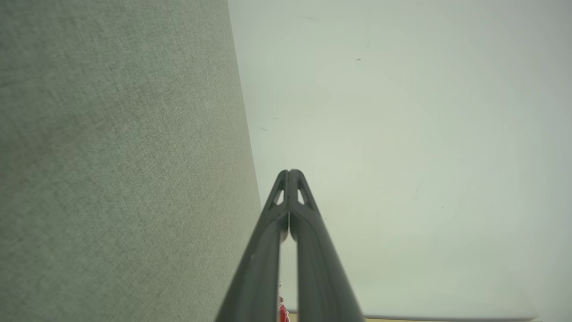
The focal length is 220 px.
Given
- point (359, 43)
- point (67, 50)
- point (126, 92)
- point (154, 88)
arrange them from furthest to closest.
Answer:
point (359, 43), point (154, 88), point (126, 92), point (67, 50)

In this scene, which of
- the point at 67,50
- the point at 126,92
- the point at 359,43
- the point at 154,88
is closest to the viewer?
the point at 67,50

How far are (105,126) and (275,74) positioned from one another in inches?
17.14

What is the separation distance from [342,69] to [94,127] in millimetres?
487

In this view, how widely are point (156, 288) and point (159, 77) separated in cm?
20.5

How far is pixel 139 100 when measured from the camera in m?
0.182

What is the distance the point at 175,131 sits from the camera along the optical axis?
0.762 ft

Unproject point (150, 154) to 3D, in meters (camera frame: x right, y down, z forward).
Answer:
(-0.125, -0.015, 0.195)

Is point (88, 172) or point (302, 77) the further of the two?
point (302, 77)

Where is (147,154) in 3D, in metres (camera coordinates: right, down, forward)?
(-0.125, -0.014, 0.191)

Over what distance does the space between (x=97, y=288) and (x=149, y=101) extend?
0.508ft

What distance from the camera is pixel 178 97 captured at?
0.239 metres

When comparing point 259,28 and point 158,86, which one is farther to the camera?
point 259,28

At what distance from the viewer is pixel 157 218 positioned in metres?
0.205

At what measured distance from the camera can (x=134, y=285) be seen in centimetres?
17.7

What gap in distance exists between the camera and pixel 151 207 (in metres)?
0.197

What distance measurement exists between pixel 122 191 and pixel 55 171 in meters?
0.048

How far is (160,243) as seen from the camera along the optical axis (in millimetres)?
208

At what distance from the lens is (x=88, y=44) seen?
136mm

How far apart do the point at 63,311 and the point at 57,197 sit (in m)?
0.072

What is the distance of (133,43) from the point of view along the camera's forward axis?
0.173m

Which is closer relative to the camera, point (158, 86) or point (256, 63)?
point (158, 86)

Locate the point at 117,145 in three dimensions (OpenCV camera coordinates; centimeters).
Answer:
(-13.0, -1.9, 16.1)
